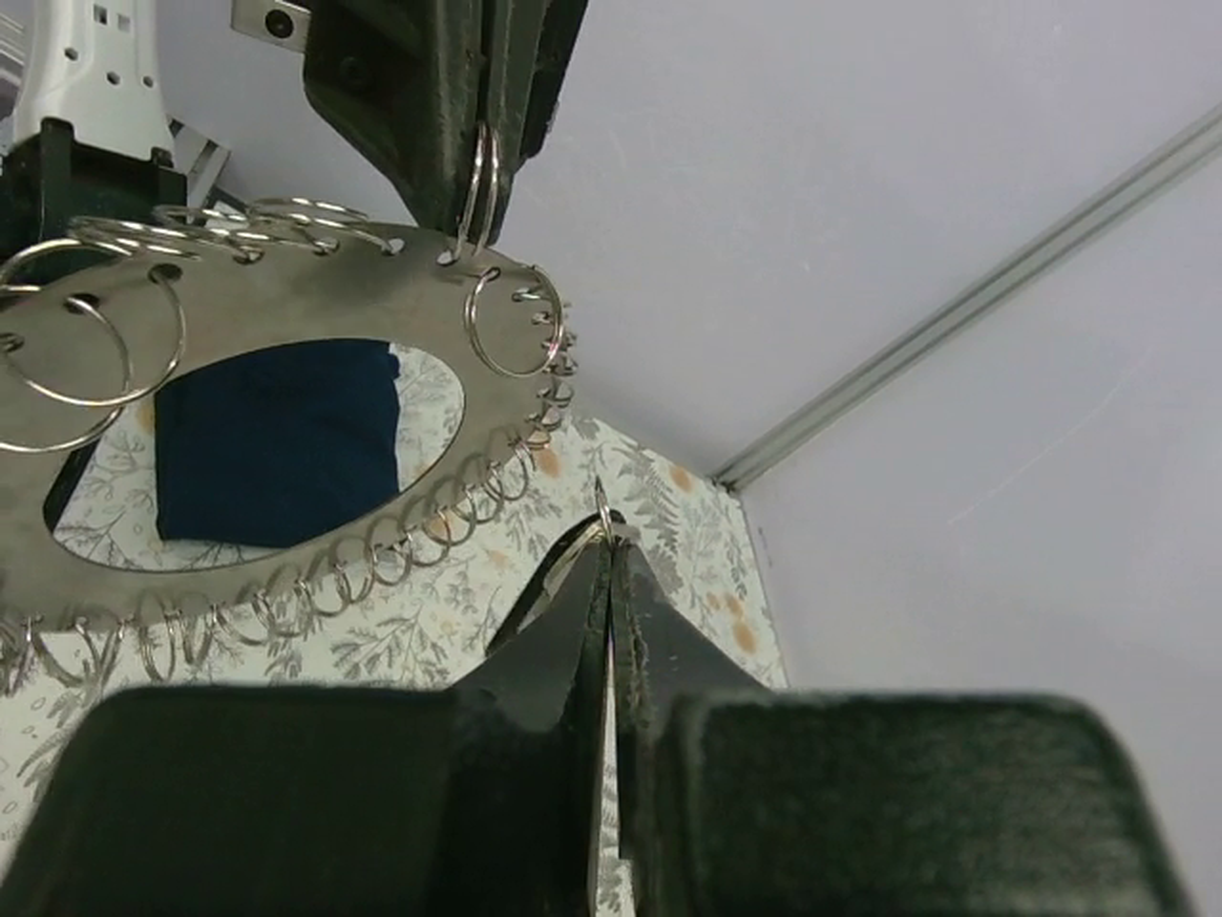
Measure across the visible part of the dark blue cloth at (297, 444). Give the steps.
True size ≈ 15.5 cm
Edges: (157, 444), (394, 444)
Size in pixels = 394 - 157 = 237 px
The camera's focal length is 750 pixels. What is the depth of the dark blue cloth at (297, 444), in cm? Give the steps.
Depth = focal length * true size / size in pixels = 750 * 15.5 / 237 = 49.1 cm
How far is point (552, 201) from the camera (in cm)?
75.2
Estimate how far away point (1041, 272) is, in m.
0.845
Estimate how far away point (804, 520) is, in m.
0.966
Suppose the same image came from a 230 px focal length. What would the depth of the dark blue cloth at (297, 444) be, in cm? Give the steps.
Depth = focal length * true size / size in pixels = 230 * 15.5 / 237 = 15.0 cm
